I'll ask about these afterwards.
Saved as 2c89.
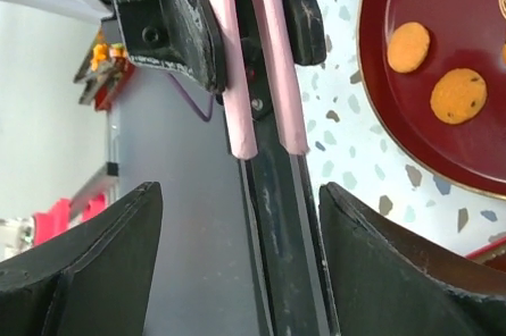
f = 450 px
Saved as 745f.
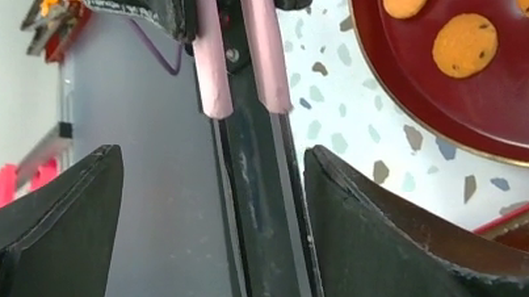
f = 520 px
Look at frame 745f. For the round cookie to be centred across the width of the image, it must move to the left.
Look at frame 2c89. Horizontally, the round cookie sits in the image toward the right.
